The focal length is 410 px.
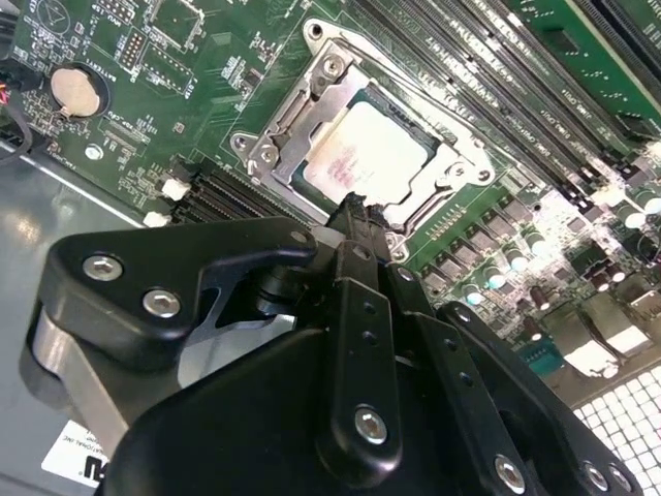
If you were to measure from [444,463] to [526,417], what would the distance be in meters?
0.034

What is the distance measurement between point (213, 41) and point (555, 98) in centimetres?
13.7

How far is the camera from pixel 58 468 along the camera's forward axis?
0.118 m

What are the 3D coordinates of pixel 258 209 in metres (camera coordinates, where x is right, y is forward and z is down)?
(-0.033, 0.196, -0.018)

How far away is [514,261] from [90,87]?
0.204m

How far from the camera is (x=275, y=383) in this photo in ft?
0.229

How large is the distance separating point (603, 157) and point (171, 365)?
7.20 inches

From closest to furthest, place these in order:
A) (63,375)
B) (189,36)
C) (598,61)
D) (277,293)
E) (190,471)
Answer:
(190,471) → (63,375) → (277,293) → (598,61) → (189,36)

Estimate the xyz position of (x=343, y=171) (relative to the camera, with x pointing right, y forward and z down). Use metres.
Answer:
(0.006, 0.177, -0.032)

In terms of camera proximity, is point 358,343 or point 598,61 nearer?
point 358,343

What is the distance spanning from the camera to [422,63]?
0.158 metres

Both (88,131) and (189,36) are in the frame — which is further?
(88,131)

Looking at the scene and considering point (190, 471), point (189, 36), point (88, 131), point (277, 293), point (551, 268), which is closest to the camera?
point (190, 471)

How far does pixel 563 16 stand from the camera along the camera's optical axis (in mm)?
124

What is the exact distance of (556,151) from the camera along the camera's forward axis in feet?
0.562

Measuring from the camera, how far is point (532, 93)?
162 mm

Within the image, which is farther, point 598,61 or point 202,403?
point 598,61

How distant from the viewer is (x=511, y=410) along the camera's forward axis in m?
0.095

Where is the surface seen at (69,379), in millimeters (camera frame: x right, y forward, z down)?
(-45, 70, 23)

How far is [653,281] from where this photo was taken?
19.6cm

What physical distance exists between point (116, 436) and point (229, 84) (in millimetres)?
143

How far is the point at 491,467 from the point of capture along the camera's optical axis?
6.3 cm

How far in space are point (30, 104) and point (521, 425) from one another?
220 millimetres
